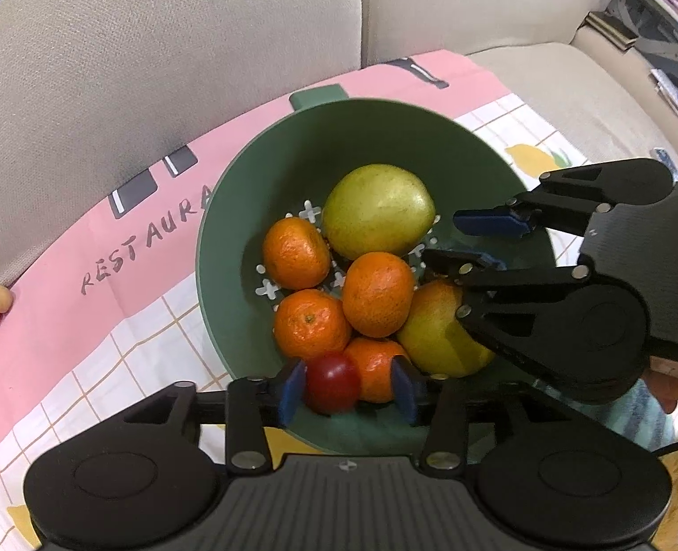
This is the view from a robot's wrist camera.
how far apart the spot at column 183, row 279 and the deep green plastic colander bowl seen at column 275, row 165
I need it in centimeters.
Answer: Approximately 9.9 cm.
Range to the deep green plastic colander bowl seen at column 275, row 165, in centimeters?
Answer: Approximately 18.4 cm.
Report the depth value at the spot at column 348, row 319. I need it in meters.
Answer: Approximately 0.183 m.
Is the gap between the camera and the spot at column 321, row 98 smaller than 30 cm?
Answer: Yes.
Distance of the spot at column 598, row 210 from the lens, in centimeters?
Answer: Approximately 11.7 cm.
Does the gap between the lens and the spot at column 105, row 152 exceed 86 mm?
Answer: Yes.
